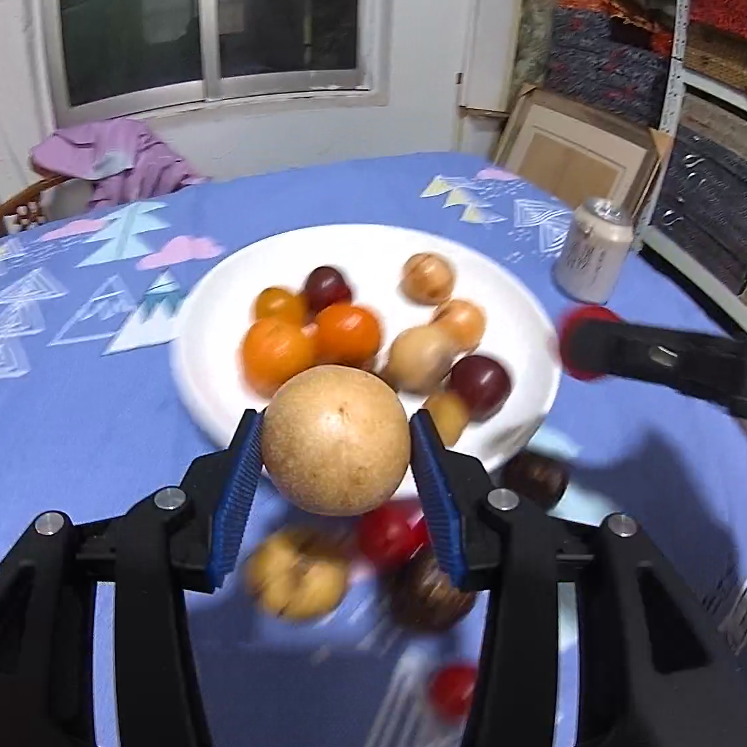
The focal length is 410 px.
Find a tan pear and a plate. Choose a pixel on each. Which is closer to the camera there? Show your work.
Tan pear: pixel (336, 439), depth ~ 10.2 cm
Plate: pixel (214, 347), depth ~ 27.0 cm
Compare the depths: 10.2 < 27.0
Closer: tan pear
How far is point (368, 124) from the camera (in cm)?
131.9
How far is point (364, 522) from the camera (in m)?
0.175
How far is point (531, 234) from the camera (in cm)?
44.1
